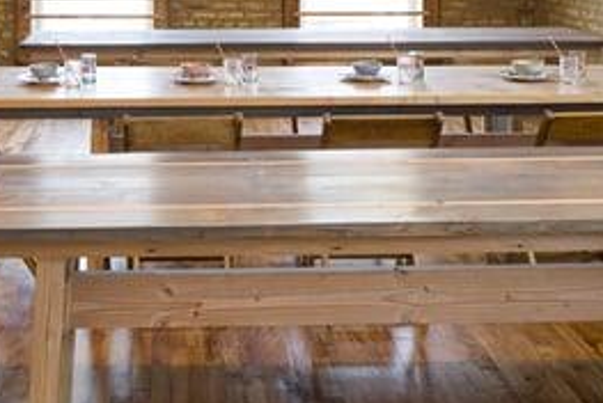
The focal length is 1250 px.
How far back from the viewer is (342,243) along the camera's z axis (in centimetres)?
280

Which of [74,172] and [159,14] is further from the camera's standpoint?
[159,14]

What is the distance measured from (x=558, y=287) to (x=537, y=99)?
195 cm

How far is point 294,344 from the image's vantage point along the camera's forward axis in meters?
4.39

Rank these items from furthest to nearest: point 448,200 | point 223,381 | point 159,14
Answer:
1. point 159,14
2. point 223,381
3. point 448,200

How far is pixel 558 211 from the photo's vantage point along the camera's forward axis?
2908 millimetres

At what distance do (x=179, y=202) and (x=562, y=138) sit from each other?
1990 millimetres

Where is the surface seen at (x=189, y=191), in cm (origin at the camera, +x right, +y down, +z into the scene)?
(-28, -3, 308)

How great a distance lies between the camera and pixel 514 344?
444 cm

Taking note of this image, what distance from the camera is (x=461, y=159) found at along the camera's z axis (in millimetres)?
3515

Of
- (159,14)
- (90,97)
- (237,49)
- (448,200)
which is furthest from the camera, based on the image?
(159,14)

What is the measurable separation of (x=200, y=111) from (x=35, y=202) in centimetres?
206

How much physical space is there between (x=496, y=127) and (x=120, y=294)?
369 centimetres

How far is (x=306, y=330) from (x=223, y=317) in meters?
1.46

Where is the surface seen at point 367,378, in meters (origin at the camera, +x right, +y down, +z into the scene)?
(0.21, 0.56, 4.08)

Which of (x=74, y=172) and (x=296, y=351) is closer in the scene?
(x=74, y=172)

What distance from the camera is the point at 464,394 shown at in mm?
3950

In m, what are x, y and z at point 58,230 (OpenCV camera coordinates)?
(-0.52, 0.06, 2.67)

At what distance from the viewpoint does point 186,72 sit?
5333 millimetres

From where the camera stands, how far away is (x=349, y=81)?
5.34 m

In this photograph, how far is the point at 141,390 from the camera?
3.90m

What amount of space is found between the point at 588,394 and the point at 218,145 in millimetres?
1481

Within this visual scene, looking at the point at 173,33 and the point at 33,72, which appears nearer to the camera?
the point at 33,72
